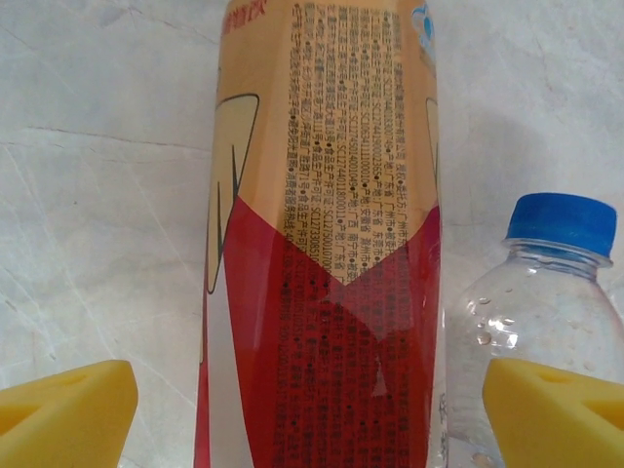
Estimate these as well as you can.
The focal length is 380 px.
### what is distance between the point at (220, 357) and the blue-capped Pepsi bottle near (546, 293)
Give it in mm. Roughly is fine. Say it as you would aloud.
Ninety-nine millimetres

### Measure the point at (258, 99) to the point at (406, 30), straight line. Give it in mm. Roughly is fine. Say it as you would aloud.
Forty-one millimetres

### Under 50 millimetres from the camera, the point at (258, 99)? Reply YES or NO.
NO

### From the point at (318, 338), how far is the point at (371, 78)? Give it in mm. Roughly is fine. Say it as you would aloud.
Sixty-two millimetres

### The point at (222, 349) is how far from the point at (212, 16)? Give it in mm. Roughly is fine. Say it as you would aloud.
One hundred thirty millimetres

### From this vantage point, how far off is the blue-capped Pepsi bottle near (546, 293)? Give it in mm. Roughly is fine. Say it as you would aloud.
One hundred seventeen millimetres

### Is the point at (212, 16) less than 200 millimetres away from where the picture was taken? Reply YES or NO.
YES

